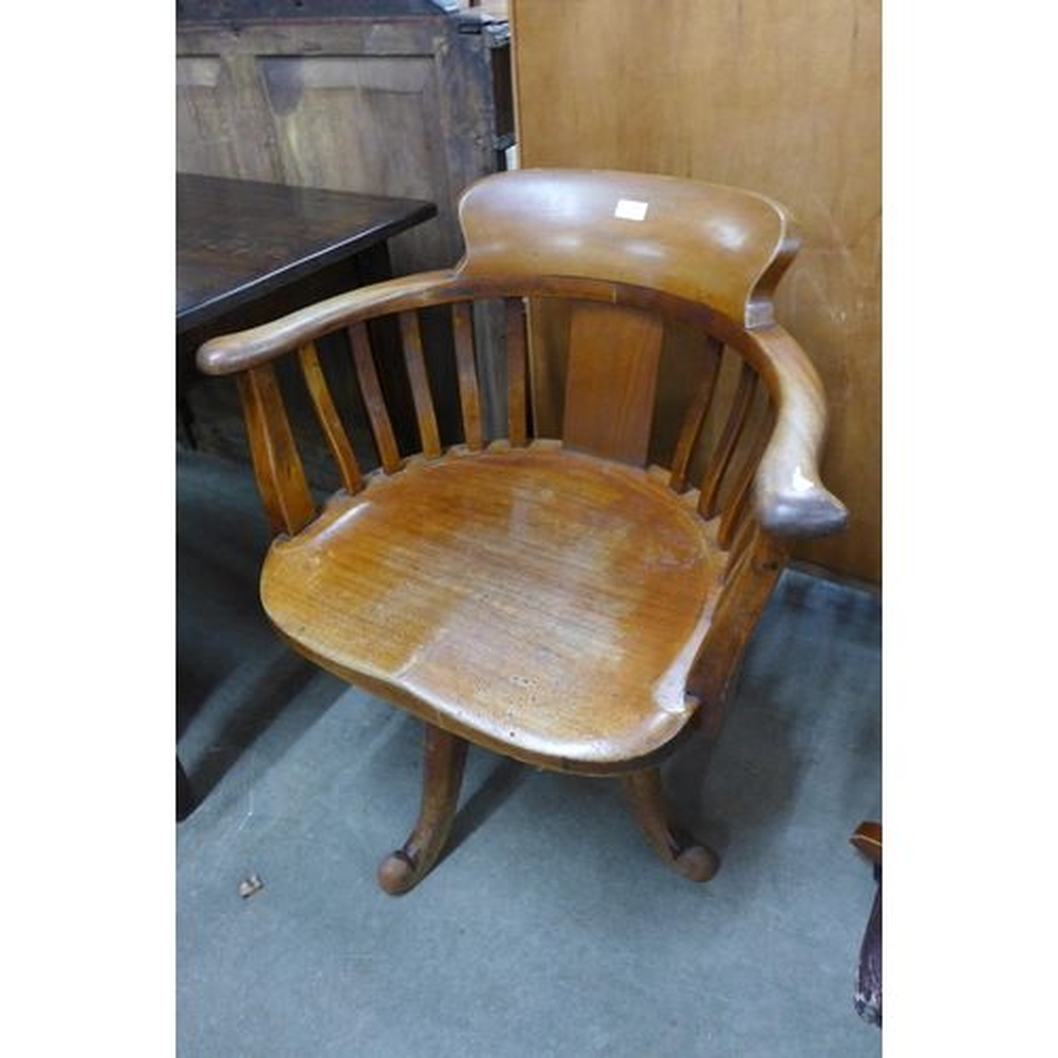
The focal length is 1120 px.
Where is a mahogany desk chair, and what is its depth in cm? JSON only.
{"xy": [561, 519], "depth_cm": 119.3}
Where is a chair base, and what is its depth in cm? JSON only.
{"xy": [447, 800], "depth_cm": 125.2}
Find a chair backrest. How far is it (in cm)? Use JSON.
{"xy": [606, 335], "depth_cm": 122.9}
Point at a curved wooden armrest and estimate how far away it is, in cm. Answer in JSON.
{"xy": [314, 322], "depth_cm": 112.4}
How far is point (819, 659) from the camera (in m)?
1.540
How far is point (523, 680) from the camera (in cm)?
100.8
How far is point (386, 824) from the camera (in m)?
1.356
